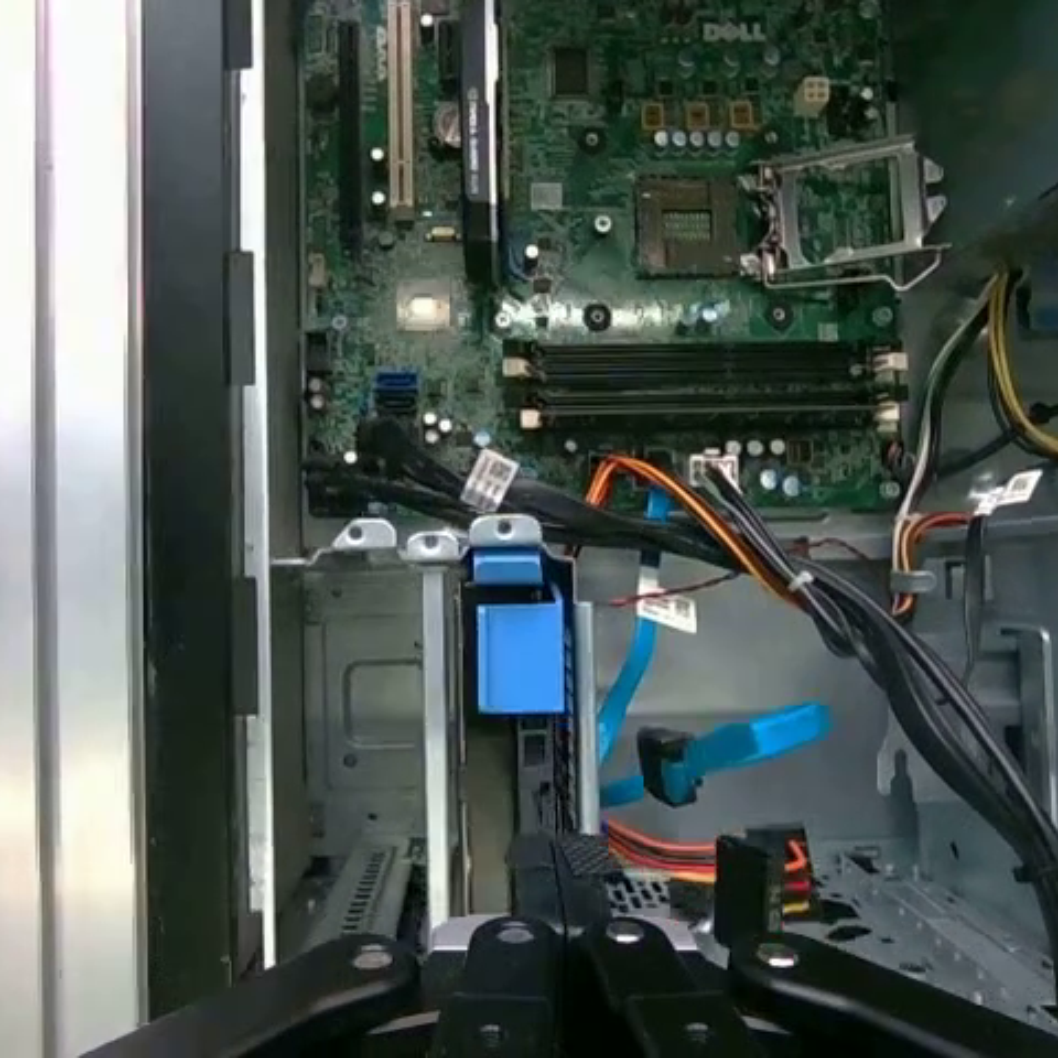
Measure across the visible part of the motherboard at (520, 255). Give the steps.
True size ≈ 22.6 cm
Edges: (305, 255), (876, 255)
Apparent size = 876 − 305 = 571 px
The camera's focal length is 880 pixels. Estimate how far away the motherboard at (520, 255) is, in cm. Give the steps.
Depth = focal length × true size / apparent size = 880 × 22.6 / 571 = 34.8 cm
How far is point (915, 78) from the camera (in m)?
0.355
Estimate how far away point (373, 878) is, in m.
0.314
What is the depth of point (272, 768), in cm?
20.2
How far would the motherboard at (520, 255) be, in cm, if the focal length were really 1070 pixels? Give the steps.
Depth = focal length × true size / apparent size = 1070 × 22.6 / 571 = 42.4 cm
